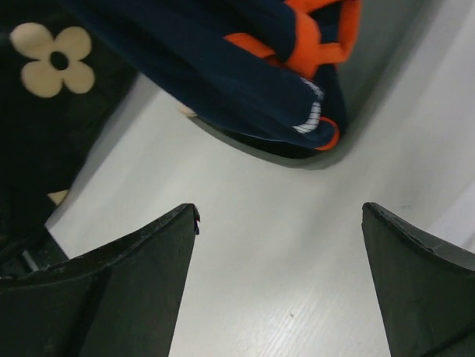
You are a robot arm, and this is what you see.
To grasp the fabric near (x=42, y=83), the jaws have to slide left.
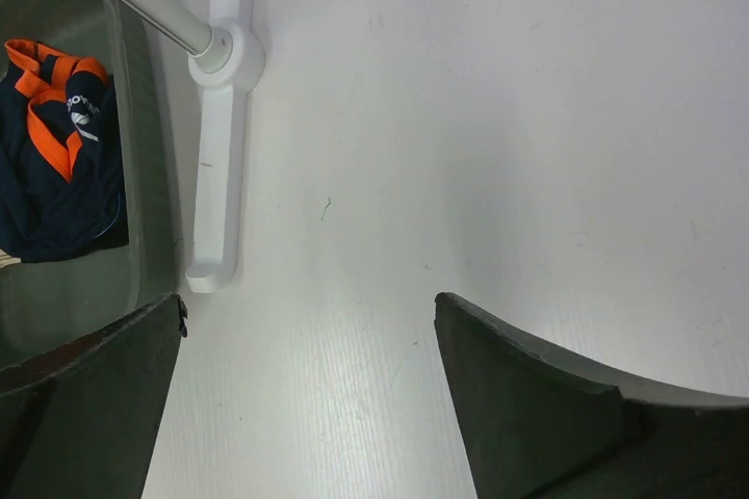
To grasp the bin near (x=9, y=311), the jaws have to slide left.
